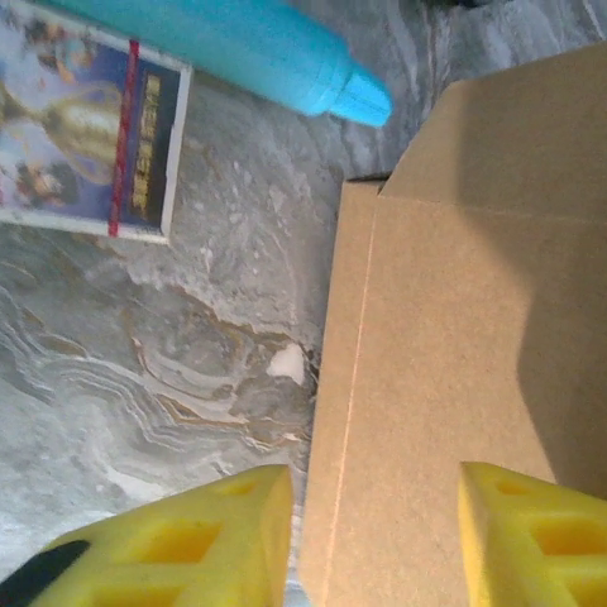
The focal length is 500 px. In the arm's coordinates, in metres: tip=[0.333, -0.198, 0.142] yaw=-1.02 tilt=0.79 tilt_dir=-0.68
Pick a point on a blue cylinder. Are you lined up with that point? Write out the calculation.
Blue cylinder: at (259, 43)
Going straight down, the gripper lands at: (137, 347)
Offset right in the picture ≈ 0.039 m
Offset up in the picture ≈ 0.105 m
Picture right, in the arm's axes = (cos(yaw), sin(yaw)) = (cos(-1.02), sin(-1.02)) = (0.523, -0.852)
Picture up, in the arm's axes = (-sin(yaw), cos(yaw)) = (0.852, 0.523)
Move = offset right · picture right + offset up · picture up = 0.039 · (0.523, -0.852) + 0.105 · (0.852, 0.523) = (0.110, 0.022) m
Goal = tip + move = (0.333, -0.198) + (0.110, 0.022) = (0.443, -0.176) m
Distance to move = √(0.110² + 0.022²) = 0.112 m
Lined up (within 0.02 m)? 0.112 ≥ 0.02, so no
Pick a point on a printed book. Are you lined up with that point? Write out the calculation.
Printed book: at (75, 120)
Going straight down, the gripper lands at: (137, 347)
Offset right in the picture ≈ -0.018 m
Offset up in the picture ≈ 0.077 m
Picture right, in the arm's axes = (cos(yaw), sin(yaw)) = (cos(-1.02), sin(-1.02)) = (0.523, -0.852)
Picture up, in the arm's axes = (-sin(yaw), cos(yaw)) = (0.852, 0.523)
Move = offset right · picture right + offset up · picture up = -0.018 · (0.523, -0.852) + 0.077 · (0.852, 0.523) = (0.056, 0.056) m
Goal = tip + move = (0.333, -0.198) + (0.056, 0.056) = (0.389, -0.142) m
Distance to move = √(0.056² + 0.056²) = 0.079 m
Lined up (within 0.02 m)? 0.079 ≥ 0.02, so no
